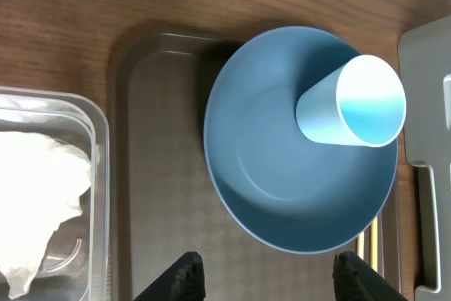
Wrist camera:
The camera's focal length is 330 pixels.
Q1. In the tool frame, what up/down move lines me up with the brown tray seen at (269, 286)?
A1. 182 millimetres down

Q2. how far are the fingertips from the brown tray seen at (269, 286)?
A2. roughly 240 millimetres

